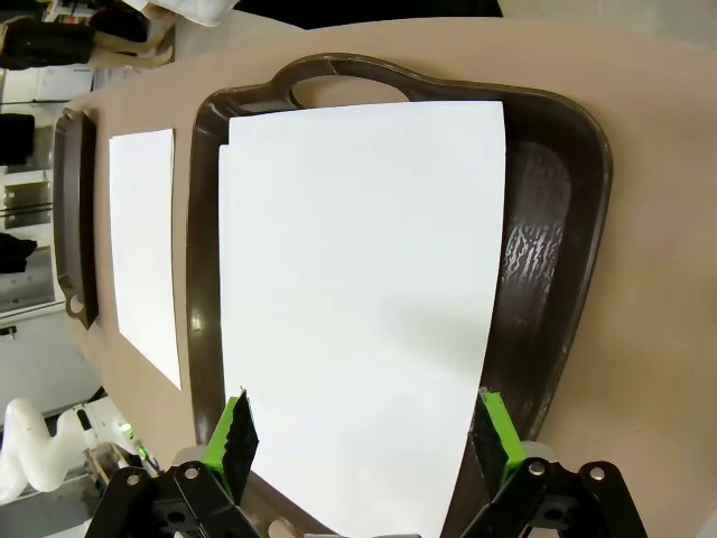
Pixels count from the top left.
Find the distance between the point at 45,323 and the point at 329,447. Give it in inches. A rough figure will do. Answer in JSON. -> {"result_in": 192}
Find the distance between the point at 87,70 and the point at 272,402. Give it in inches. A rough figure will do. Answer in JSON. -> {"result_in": 167}
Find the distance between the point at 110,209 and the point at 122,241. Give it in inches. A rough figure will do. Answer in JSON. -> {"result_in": 3}
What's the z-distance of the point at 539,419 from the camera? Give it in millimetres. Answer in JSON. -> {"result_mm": 159}
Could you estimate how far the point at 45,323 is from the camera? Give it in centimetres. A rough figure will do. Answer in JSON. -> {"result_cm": 358}
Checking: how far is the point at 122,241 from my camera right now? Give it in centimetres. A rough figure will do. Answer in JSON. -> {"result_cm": 49}
